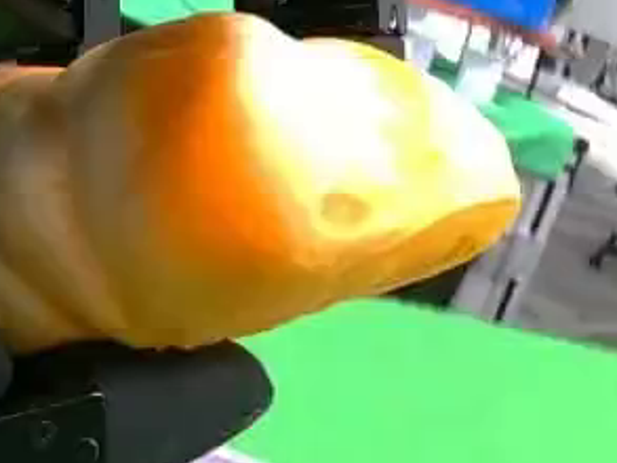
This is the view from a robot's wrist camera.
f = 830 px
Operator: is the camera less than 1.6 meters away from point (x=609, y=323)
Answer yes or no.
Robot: no
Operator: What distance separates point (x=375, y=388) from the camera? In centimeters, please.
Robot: Its depth is about 42.3 centimeters.
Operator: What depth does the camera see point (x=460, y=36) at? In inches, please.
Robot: Roughly 41.5 inches.
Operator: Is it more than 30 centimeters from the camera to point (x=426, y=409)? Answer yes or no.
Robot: yes
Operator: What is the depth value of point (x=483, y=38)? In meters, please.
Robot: Maybe 1.054 meters.
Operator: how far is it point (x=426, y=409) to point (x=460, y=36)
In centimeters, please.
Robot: Roughly 73.2 centimeters.
